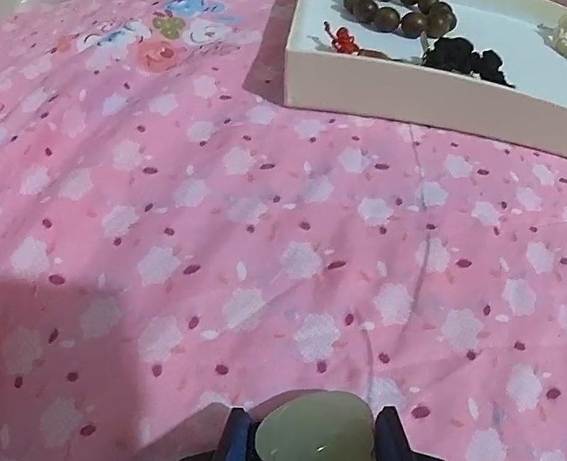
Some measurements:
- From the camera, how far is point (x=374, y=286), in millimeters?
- 156mm
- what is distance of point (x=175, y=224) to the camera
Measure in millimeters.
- 172mm
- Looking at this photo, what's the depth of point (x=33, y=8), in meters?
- 0.375m
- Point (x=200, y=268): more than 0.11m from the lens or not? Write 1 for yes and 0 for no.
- 1
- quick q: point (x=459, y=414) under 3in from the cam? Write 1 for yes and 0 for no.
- 0
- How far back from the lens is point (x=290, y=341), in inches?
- 5.5in
